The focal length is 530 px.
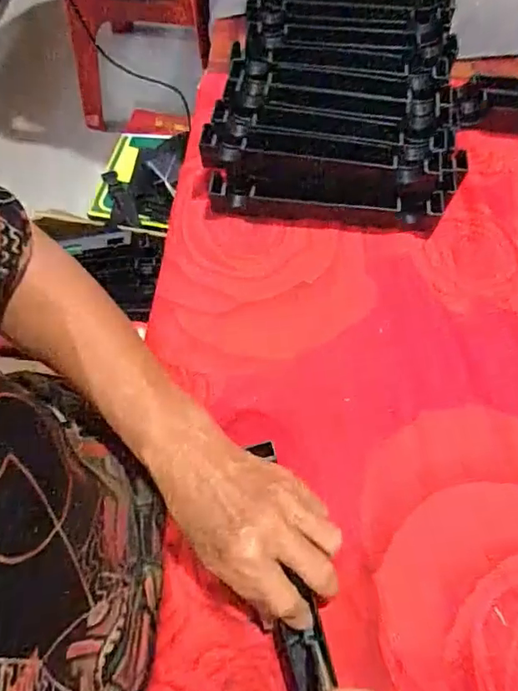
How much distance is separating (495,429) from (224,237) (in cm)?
26.1

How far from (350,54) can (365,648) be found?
0.46 m

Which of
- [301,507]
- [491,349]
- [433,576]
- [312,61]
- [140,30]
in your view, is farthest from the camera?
[140,30]

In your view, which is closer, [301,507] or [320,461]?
[301,507]

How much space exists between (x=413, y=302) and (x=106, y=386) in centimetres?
24.3

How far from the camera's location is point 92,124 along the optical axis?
1215mm

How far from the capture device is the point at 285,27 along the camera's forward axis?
1.543ft

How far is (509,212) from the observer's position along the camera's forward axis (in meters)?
0.45

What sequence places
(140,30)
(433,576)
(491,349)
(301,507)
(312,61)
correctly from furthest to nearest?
(140,30) > (312,61) > (491,349) > (433,576) > (301,507)

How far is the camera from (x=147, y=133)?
41.67 inches

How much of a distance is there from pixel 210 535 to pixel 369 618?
4.85 inches

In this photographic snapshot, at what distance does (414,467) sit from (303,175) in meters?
0.24

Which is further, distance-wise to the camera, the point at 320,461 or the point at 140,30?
the point at 140,30

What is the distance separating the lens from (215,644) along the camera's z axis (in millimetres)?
355

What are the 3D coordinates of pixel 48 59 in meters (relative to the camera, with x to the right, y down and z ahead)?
(-0.463, -0.633, 1.106)

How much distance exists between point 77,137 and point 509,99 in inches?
41.24

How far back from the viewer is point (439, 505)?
0.37 meters

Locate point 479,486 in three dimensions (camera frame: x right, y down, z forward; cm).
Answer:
(15.1, 9.4, 37.5)

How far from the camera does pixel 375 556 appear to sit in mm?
365

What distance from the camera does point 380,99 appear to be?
43.6 centimetres

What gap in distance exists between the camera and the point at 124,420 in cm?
34.9

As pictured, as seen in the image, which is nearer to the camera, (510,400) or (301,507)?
(301,507)

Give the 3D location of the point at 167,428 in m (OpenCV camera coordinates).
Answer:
(-0.058, 0.050, 0.346)
